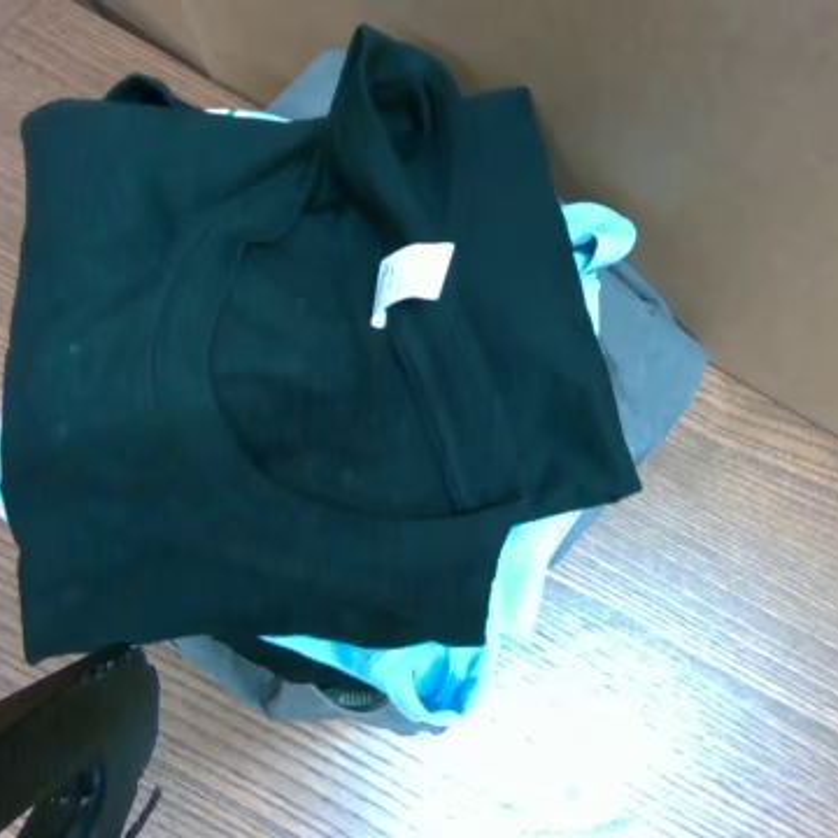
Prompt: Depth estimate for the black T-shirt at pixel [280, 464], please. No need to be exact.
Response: Approx. 259 mm

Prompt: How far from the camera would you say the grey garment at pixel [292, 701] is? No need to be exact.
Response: Approx. 312 mm

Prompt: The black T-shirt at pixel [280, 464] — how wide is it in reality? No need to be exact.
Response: Approx. 210 mm

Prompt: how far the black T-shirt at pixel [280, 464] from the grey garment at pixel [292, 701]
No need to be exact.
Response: Approx. 115 mm

